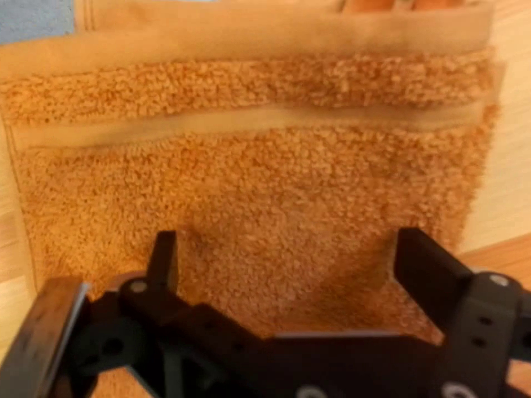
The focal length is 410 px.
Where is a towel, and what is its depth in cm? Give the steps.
Pixel: (255, 188)
Edge pixels: (13, 170), (485, 170)
Size in the image = 485 - 13 = 472 px
Actual size: about 17.9 cm
Distance from the camera = focal length * actual size / size in the image = 410 * 17.9 / 472 = 15.5 cm
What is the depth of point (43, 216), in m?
0.165
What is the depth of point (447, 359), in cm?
7.7
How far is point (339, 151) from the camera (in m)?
0.149
